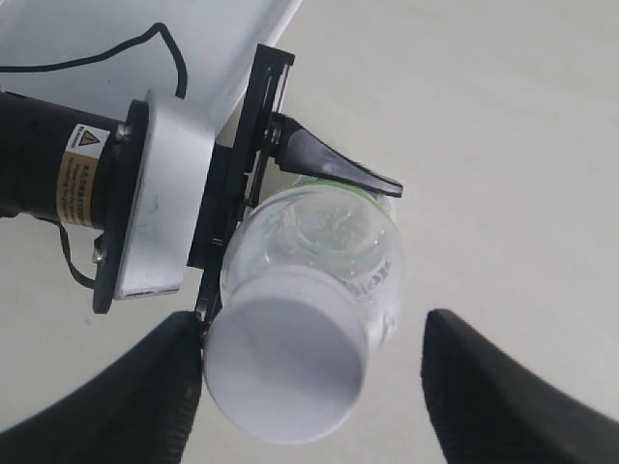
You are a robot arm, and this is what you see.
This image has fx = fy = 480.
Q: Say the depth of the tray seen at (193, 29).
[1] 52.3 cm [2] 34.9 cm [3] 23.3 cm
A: [2]
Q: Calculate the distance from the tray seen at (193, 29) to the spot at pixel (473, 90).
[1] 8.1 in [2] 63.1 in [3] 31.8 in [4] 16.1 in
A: [1]
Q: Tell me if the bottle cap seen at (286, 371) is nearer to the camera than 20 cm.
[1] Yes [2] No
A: [1]
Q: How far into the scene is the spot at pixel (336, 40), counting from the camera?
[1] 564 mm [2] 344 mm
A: [2]
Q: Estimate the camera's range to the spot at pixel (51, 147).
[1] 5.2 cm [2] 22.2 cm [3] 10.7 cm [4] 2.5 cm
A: [2]
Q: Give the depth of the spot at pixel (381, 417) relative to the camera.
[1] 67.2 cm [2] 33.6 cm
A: [2]
